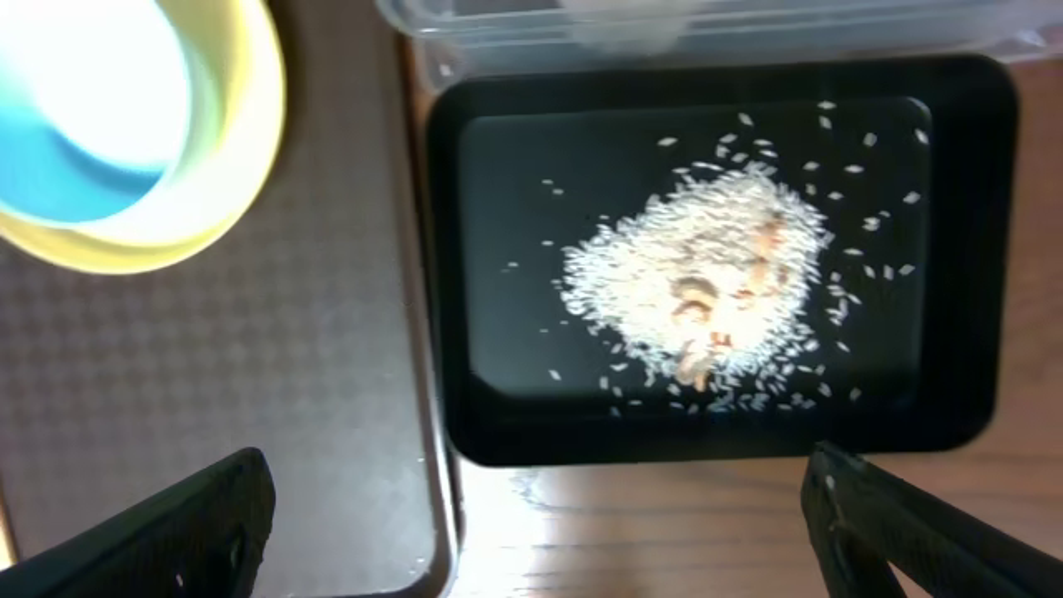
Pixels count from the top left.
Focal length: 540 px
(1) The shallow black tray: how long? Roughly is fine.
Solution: 283 millimeters
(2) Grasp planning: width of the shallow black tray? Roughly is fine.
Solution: 199 millimeters
